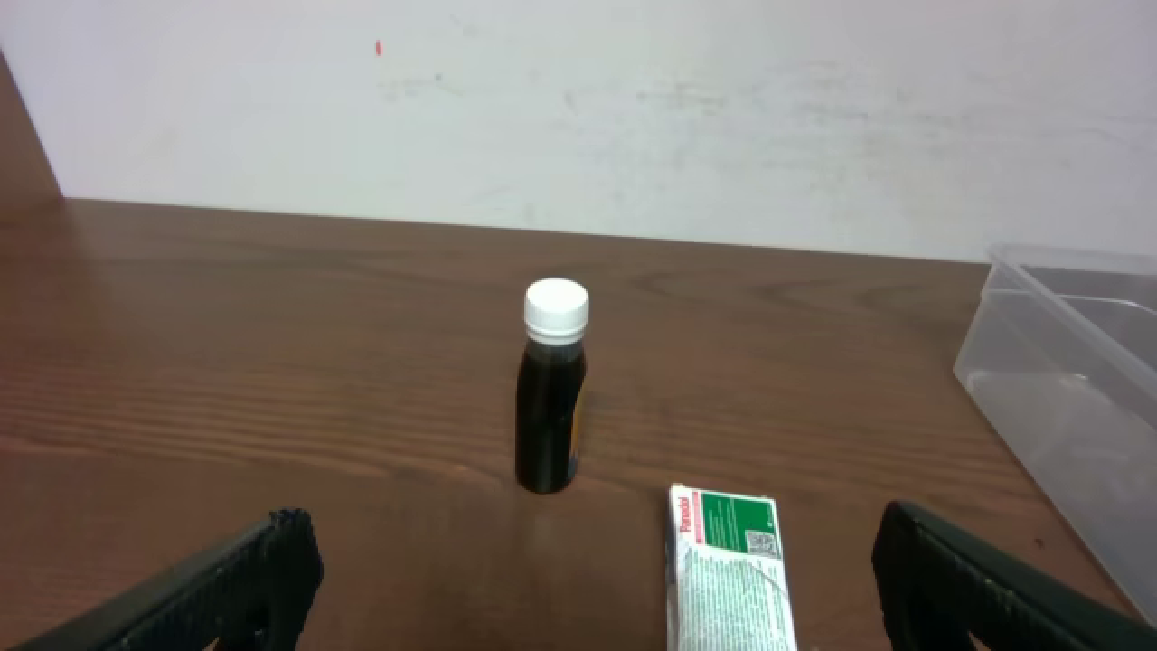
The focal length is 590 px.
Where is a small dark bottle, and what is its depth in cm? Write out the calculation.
Position in the image: (552, 373)
Opposite edges: (517, 383), (580, 388)
Apparent size = sqrt((580 - 517)^2 + (388 - 383)^2) = 63 px
Physical size: about 3.1 cm
Distance from the camera = focal length * physical size / apparent size = 590 * 3.1 / 63 = 29.0 cm
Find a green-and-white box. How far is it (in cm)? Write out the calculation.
Position in the image: (729, 604)
Opposite edges: (667, 567), (783, 567)
Apparent size = 783 - 667 = 116 px
Physical size: about 5.0 cm
Distance from the camera = focal length * physical size / apparent size = 590 * 5.0 / 116 = 25.4 cm
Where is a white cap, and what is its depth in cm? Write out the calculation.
Position in the image: (555, 295)
Opposite edges: (556, 279), (556, 344)
Apparent size = 344 - 279 = 65 px
Physical size: about 3.1 cm
Distance from the camera = focal length * physical size / apparent size = 590 * 3.1 / 65 = 28.1 cm
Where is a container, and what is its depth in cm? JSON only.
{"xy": [1058, 353], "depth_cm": 33.8}
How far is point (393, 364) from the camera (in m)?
0.413
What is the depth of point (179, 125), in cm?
58.2
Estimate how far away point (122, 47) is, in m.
0.546
